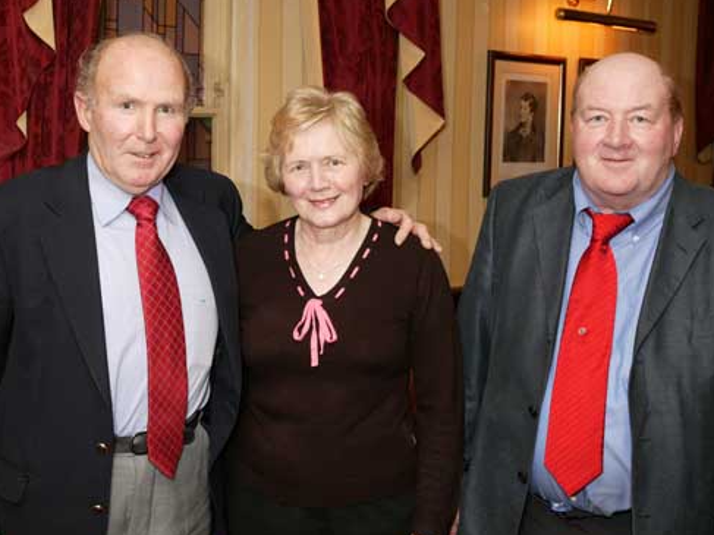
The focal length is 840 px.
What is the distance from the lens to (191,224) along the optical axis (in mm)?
2071

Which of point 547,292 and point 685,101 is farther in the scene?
point 685,101

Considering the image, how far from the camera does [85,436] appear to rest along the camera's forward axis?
1.79 metres

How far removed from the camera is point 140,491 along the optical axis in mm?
1845

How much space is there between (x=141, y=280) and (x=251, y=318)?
30cm

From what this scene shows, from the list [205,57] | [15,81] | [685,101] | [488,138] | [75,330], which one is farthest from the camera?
[685,101]

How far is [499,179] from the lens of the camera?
461cm

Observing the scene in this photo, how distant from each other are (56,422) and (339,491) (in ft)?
2.11

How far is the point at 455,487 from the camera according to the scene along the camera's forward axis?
6.56 ft

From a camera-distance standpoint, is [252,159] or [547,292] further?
[252,159]

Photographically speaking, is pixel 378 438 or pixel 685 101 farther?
pixel 685 101

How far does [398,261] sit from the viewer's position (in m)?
2.02

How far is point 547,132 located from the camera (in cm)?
472

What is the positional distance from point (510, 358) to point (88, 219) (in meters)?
1.00

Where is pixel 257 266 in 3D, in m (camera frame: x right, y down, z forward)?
(-0.25, 0.00, 2.09)

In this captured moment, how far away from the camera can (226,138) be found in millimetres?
3661

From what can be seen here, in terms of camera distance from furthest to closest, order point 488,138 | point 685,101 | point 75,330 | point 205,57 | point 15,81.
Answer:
point 685,101, point 488,138, point 205,57, point 15,81, point 75,330

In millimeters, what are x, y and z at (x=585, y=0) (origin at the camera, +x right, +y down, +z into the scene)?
(1315, -1534, 4801)

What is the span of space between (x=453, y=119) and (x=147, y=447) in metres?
2.97

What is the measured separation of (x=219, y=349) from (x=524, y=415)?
74 centimetres

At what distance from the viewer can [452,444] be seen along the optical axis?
1.99 meters

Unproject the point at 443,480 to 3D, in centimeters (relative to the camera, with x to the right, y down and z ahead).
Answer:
(20, 50, 197)

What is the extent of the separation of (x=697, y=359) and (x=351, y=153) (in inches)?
35.2
